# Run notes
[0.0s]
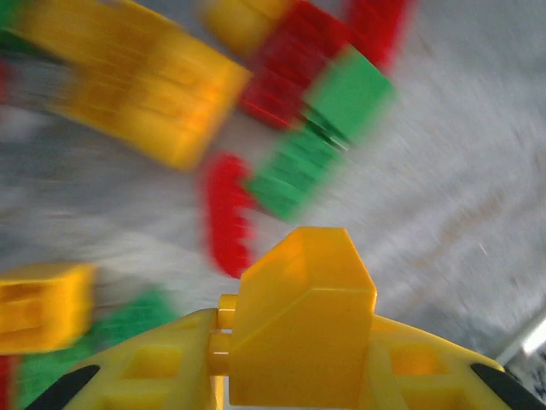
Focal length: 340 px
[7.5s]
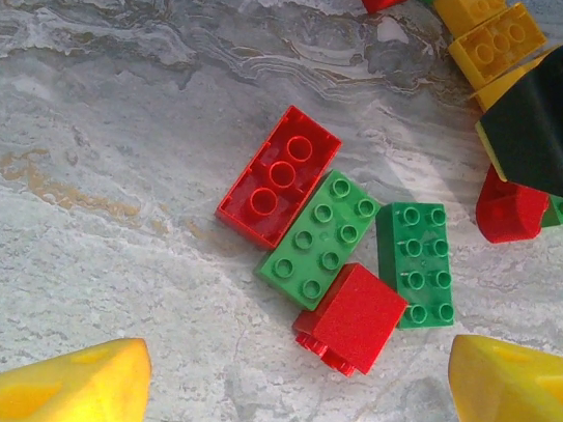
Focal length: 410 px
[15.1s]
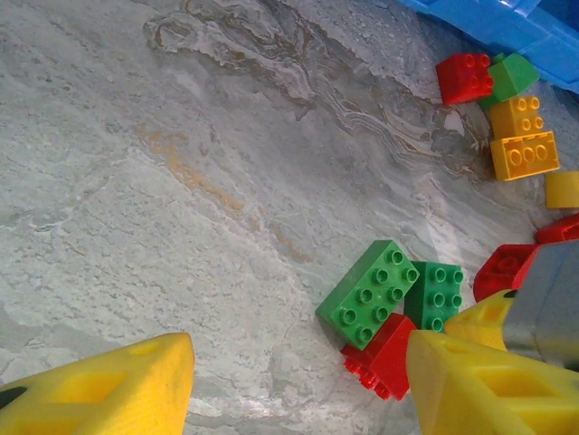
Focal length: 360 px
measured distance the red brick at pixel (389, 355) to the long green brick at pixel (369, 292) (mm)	37
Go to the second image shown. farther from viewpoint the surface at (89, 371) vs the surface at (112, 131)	surface at (112, 131)
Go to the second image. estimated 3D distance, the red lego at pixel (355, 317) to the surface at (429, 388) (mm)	77
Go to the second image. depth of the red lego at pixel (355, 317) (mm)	179
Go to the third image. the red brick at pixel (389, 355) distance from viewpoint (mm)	203
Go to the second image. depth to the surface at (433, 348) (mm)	220
